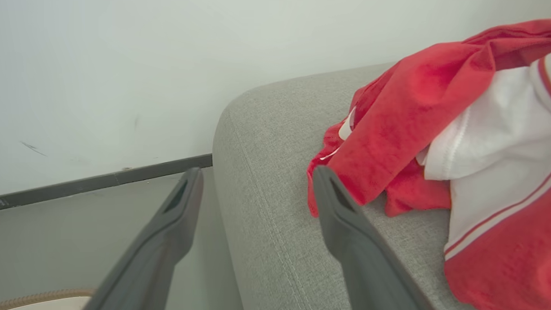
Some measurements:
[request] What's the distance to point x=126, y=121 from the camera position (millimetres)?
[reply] 691
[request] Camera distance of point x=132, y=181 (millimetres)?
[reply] 787
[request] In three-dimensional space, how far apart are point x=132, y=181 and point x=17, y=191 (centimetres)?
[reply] 31
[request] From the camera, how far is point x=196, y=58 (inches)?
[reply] 26
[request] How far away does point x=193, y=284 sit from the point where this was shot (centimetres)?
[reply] 56
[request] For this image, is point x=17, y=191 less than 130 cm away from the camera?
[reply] yes
